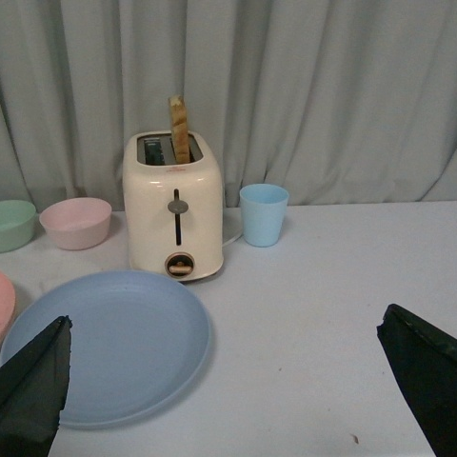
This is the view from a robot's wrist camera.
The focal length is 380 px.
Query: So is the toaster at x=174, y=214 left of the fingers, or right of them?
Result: Should be left.
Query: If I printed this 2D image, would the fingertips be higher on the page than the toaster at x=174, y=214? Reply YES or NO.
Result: NO.
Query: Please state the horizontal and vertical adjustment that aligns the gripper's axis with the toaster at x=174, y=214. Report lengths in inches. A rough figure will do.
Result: You'd move 1 in to the left and 6 in down.
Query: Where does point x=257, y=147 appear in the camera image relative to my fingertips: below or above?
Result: In the camera image, point x=257, y=147 is above the fingertips.
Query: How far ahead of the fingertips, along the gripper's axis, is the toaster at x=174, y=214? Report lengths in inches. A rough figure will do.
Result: 14 in from the fingertips.
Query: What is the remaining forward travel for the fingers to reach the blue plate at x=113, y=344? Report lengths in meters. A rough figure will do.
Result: Roughly 0.24 m.
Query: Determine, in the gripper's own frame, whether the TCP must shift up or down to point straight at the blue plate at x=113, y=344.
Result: It's down.
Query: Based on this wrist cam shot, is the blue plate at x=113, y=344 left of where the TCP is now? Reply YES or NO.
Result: YES
